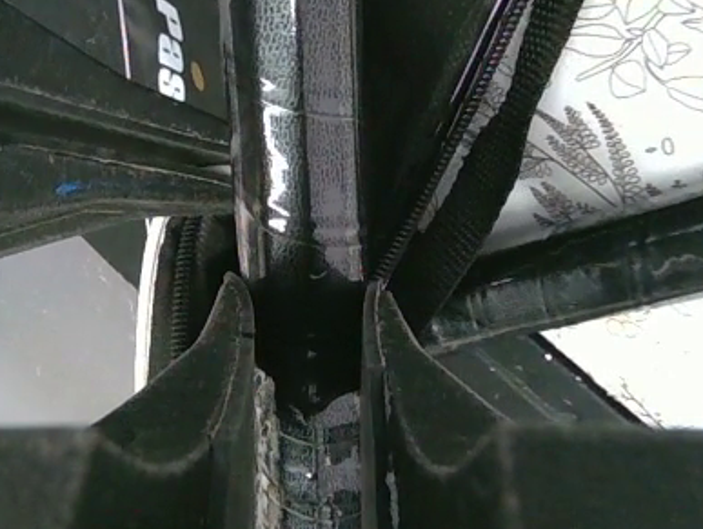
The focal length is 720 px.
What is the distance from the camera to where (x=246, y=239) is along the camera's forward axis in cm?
13.4

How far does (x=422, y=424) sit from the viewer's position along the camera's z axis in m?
0.081

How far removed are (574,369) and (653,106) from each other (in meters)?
0.084

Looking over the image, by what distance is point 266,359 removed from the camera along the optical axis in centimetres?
13.7

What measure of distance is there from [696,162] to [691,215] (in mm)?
20

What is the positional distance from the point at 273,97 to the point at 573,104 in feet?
0.309

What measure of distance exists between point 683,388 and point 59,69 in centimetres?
17.8

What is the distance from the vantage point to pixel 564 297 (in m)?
0.181

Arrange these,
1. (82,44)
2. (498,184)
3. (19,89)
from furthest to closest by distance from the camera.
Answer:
1. (82,44)
2. (498,184)
3. (19,89)

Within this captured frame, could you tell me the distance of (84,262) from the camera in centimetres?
32.6

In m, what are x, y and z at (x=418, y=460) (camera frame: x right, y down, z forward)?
(0.006, 0.018, 0.069)

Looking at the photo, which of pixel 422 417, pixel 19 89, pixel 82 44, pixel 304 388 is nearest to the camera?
pixel 422 417

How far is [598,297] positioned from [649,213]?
0.024m

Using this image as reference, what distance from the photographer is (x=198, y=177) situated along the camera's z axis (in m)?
0.147

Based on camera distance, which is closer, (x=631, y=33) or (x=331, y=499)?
(x=331, y=499)

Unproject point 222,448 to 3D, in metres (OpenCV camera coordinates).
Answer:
(-0.015, 0.021, 0.085)

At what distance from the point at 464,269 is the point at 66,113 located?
10.3 centimetres

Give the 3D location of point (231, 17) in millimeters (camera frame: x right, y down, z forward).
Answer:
(-20, -42, 117)

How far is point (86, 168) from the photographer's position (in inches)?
4.89

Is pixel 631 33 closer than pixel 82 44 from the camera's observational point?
Yes

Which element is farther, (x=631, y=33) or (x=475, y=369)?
(x=475, y=369)

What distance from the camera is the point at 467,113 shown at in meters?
0.162

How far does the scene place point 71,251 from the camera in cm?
32.8
